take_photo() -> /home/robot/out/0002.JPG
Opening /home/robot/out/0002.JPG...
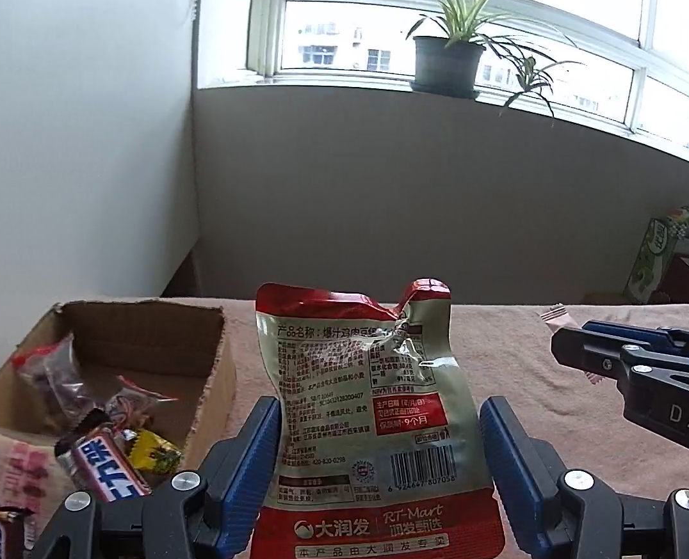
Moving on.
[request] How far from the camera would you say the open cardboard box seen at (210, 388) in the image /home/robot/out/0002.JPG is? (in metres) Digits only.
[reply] 0.205
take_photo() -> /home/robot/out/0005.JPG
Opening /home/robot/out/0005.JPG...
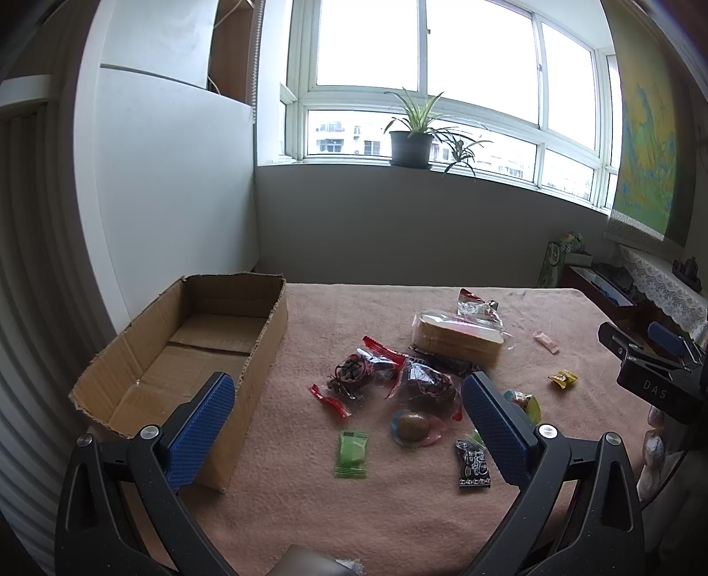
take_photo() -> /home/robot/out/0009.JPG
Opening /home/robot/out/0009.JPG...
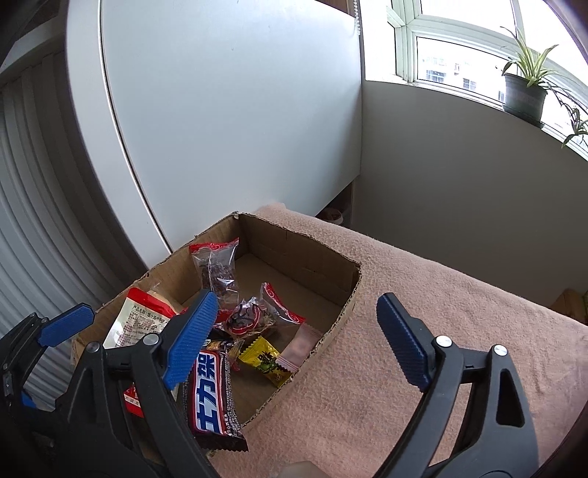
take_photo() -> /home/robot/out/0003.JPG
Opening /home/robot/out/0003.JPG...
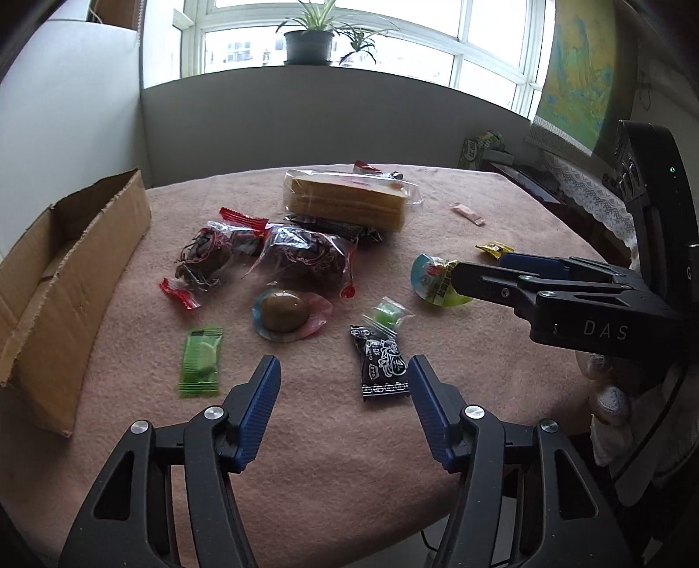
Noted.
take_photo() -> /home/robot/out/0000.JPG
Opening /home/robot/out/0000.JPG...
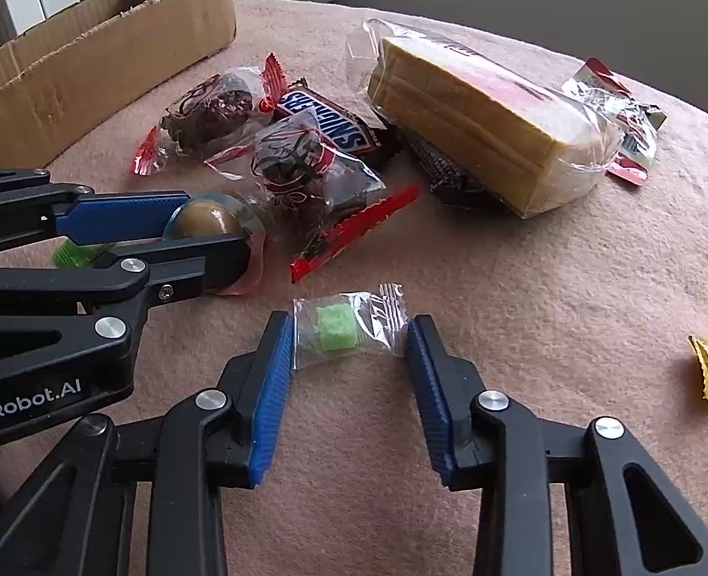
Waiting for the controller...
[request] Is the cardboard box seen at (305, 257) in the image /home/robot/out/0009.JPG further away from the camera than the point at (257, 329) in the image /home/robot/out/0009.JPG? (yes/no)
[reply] Yes
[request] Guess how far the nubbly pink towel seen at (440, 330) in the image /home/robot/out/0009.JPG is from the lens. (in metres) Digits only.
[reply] 0.179
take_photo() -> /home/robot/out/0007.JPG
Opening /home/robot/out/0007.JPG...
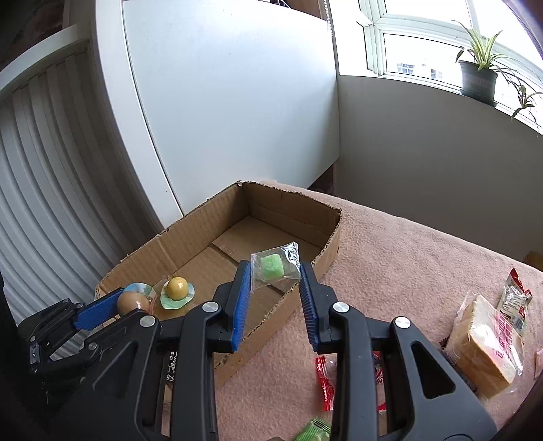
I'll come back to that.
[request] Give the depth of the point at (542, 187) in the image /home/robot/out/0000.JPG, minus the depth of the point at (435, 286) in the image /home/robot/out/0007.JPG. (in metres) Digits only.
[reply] -0.053
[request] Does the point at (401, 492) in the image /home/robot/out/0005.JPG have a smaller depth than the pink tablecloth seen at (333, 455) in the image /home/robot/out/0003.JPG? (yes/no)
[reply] No
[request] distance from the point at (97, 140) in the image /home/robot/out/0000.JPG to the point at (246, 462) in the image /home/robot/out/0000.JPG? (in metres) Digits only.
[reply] 0.220
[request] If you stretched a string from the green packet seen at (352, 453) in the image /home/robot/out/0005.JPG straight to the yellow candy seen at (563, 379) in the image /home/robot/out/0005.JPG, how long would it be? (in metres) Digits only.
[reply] 0.265
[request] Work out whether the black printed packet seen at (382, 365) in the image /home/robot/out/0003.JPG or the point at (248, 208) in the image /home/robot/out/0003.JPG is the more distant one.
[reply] point at (248, 208) in the image /home/robot/out/0003.JPG
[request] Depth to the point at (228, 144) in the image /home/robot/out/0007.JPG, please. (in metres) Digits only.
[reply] 0.343
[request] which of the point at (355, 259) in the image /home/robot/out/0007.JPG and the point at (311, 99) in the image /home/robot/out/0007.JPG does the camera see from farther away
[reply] point at (311, 99) in the image /home/robot/out/0007.JPG
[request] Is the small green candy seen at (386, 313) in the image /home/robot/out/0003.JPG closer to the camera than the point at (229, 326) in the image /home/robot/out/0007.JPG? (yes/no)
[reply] No
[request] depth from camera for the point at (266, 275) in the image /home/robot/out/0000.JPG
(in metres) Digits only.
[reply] 0.142
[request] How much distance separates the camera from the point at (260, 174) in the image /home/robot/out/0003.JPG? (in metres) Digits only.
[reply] 0.342
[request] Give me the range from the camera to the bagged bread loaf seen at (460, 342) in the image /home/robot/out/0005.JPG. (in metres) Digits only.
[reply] 0.275
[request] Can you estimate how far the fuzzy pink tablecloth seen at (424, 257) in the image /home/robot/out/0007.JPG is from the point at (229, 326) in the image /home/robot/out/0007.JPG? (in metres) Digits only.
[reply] 0.257
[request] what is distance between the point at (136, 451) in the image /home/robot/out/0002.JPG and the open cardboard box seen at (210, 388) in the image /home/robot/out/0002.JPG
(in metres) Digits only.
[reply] 0.069
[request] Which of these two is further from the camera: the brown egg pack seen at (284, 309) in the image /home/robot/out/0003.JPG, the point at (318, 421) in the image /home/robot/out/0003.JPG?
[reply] brown egg pack seen at (284, 309) in the image /home/robot/out/0003.JPG
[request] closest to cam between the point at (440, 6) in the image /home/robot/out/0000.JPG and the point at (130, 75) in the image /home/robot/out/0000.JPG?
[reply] point at (130, 75) in the image /home/robot/out/0000.JPG
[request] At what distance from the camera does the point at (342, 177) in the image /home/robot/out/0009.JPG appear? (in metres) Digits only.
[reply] 0.626
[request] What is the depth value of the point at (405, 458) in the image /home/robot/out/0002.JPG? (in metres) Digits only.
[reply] 0.103
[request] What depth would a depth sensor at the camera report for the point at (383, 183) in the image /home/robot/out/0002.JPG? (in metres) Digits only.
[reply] 0.780
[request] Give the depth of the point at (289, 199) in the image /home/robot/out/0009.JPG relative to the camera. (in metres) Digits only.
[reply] 0.459
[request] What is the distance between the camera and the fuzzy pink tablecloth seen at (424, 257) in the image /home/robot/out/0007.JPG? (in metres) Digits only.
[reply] 0.214
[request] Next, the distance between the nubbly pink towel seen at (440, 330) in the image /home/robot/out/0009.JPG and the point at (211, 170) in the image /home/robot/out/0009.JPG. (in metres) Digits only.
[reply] 0.335
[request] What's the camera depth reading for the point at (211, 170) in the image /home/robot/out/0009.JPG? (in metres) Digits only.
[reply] 0.283
